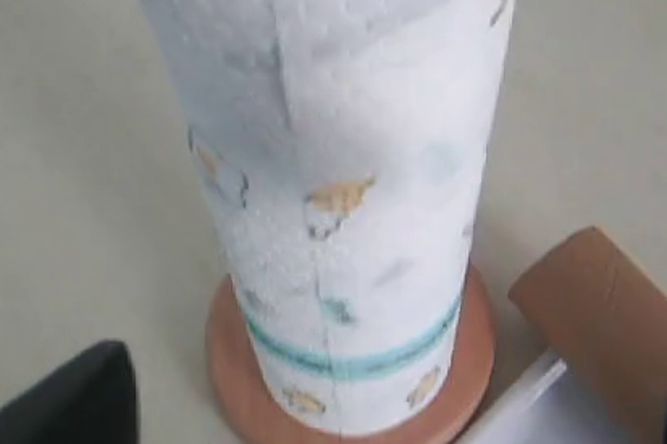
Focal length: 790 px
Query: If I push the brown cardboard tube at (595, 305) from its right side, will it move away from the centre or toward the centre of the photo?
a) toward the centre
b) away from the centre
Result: a
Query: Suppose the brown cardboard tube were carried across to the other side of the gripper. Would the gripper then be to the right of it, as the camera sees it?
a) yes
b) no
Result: a
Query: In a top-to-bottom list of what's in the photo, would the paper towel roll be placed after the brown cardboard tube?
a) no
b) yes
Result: a
